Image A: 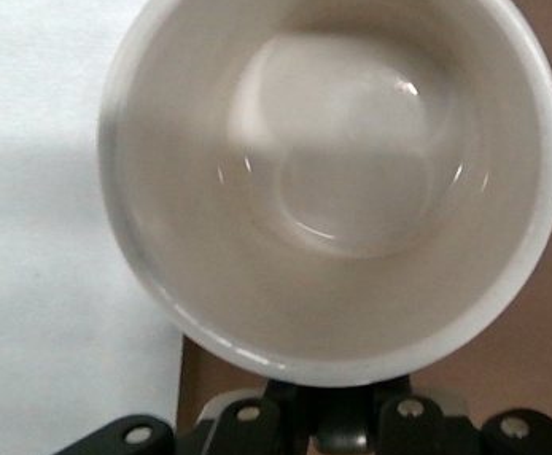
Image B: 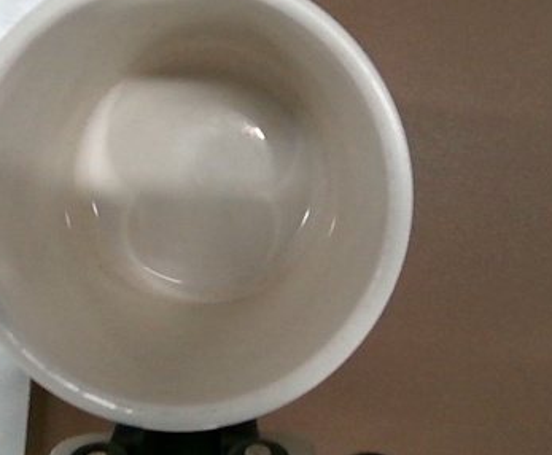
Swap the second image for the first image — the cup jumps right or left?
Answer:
right
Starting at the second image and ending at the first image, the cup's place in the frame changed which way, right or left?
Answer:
right
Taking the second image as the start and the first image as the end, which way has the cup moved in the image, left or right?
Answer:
right
